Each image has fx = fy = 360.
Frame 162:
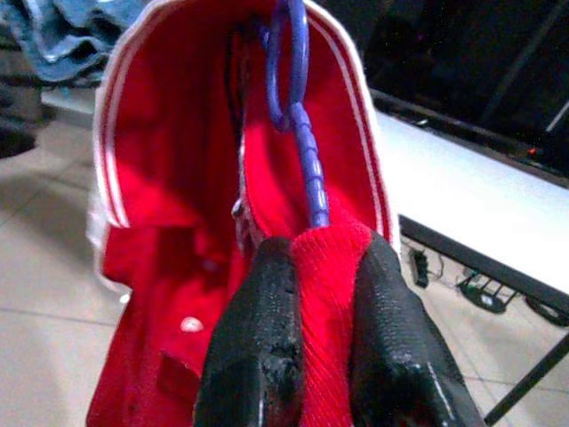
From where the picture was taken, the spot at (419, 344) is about 57 mm away.
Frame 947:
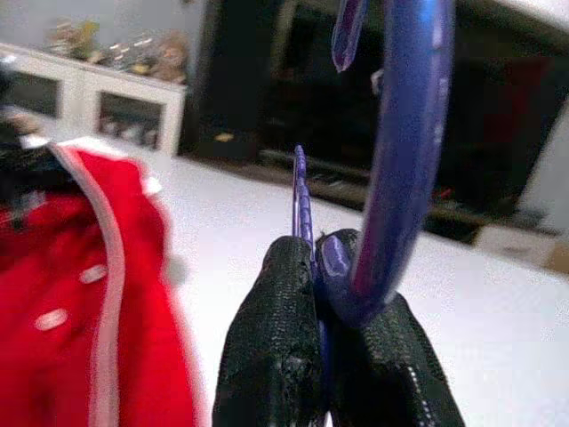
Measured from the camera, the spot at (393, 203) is 69 mm away.
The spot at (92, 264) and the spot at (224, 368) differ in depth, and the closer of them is the spot at (224, 368).
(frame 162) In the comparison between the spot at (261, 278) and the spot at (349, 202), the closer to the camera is the spot at (261, 278).
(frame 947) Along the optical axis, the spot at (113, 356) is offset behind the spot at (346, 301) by 140 mm.
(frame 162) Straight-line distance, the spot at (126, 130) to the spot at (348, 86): 121 mm.
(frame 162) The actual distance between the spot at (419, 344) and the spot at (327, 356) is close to 16 mm.
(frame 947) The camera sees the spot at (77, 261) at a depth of 264 mm.
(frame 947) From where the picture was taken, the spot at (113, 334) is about 212 mm away.
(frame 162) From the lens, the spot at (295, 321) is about 62 mm away.
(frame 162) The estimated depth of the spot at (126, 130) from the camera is 181 mm.
